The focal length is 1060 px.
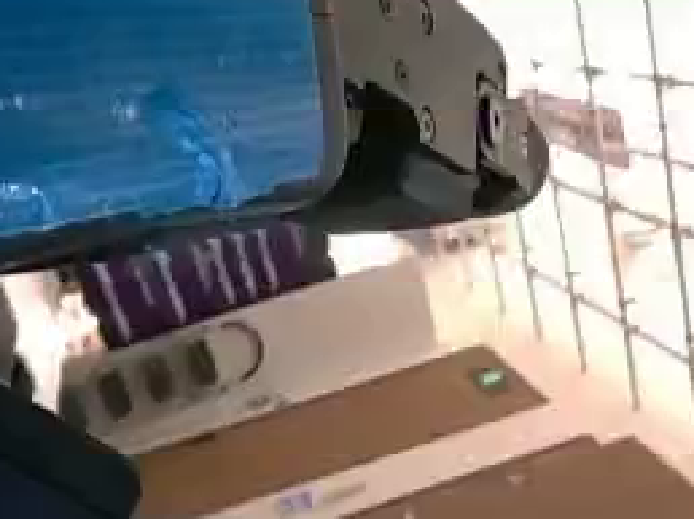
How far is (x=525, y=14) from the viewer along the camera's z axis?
4932 millimetres

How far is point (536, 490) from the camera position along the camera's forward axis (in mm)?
3864

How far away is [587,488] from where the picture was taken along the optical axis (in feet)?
12.467

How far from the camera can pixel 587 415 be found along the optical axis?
451.7 cm

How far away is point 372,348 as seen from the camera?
539.3 centimetres

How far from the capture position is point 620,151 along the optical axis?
14.719ft

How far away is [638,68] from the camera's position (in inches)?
167.13

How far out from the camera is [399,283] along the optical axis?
17.647 feet
